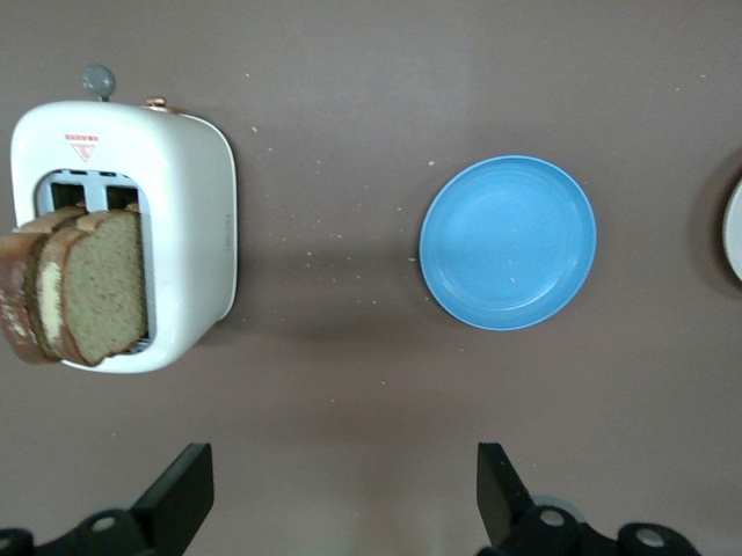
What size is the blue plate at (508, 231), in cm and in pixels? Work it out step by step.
Real size ≈ 19.7 cm
Edges: (421, 242), (595, 242)
Apparent size = 595 - 421 = 174 px
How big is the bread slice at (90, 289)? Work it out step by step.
Real size ≈ 10.9 cm
Edges: (85, 215), (95, 364)
Apparent size = √((95 - 85)² + (364 - 215)²) = 149 px
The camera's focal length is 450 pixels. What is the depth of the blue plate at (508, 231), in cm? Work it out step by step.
Depth = focal length · real size / apparent size = 450 · 19.7 / 174 = 50.9 cm
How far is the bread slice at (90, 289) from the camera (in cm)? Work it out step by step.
Depth = focal length · real size / apparent size = 450 · 10.9 / 149 = 32.9 cm
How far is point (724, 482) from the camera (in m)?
0.620
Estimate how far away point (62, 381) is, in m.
0.561
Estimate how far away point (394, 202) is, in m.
0.510
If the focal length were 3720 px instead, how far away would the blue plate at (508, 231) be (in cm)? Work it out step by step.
Depth = focal length · real size / apparent size = 3720 · 19.7 / 174 = 421.2 cm
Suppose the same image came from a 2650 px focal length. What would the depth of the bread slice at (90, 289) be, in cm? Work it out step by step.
Depth = focal length · real size / apparent size = 2650 · 10.9 / 149 = 193.9 cm
